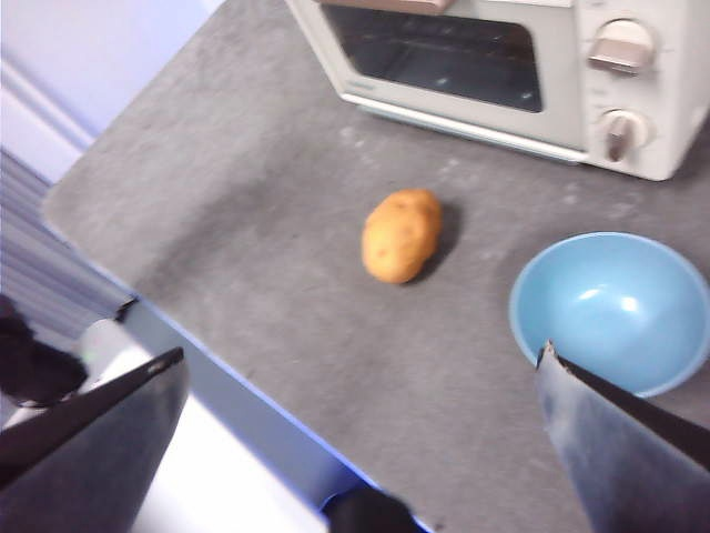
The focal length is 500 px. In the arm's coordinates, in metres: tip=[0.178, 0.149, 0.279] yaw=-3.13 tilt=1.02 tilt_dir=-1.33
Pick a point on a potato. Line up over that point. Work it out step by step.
Potato: at (403, 228)
Spot straight below the gripper: (493, 519)
Gap right in the picture ≈ -0.038 m
Gap up in the picture ≈ 0.220 m
Picture right, in the arm's axes = (cos(yaw), sin(yaw)) = (cos(-3.13), sin(-3.13)) = (-1.000, -0.012)
Picture up, in the arm's axes = (-sin(yaw), cos(yaw)) = (0.012, -1.000)
Move = gap right × picture right + gap up × picture up = -0.038 × (-1.000, -0.012) + 0.220 × (0.012, -1.000) = (0.041, -0.220) m
New position = tip + move = (0.178, 0.149) + (0.041, -0.220) = (0.219, -0.071) m
Length of the move = √(0.041² + (-0.220)²) = 0.224 m
Lined up to begin with (within 0.02 m)? 0.224 ≥ 0.02, so no
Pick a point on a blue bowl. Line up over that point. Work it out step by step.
Blue bowl: at (619, 302)
Spot straight below the gripper: (493, 519)
Gap right in the picture ≈ 0.116 m
Gap up in the picture ≈ 0.140 m
Picture right, in the arm's axes = (cos(yaw), sin(yaw)) = (cos(-3.13), sin(-3.13)) = (-1.000, -0.012)
Picture up, in the arm's axes = (-sin(yaw), cos(yaw)) = (0.012, -1.000)
Move = gap right × picture right + gap up × picture up = 0.116 × (-1.000, -0.012) + 0.140 × (0.012, -1.000) = (-0.114, -0.141) m
New position = tip + move = (0.178, 0.149) + (-0.114, -0.141) = (0.064, 0.008) m
Length of the move = √((-0.114)² + (-0.141)²) = 0.181 m
Lined up to begin with (within 0.02 m)? 0.181 ≥ 0.02, so no
